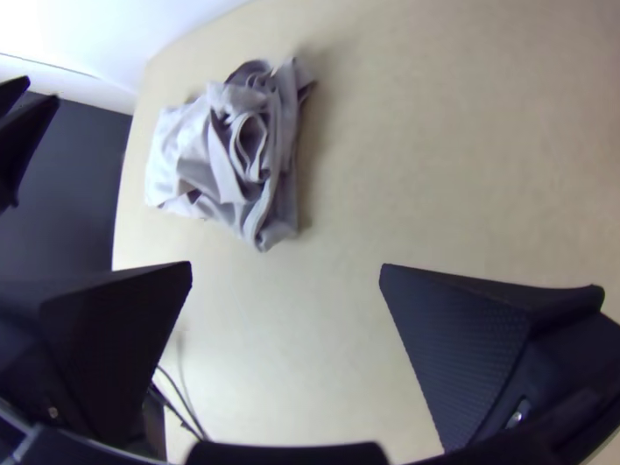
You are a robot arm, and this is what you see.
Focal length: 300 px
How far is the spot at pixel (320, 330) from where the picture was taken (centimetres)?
28.7
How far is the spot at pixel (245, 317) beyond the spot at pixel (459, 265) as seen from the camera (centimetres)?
14.4
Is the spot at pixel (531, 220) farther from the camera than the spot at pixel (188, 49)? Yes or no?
no
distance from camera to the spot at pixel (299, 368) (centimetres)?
30.2
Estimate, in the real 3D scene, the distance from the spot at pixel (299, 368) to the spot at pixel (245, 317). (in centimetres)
9.4
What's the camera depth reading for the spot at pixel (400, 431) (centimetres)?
22.8
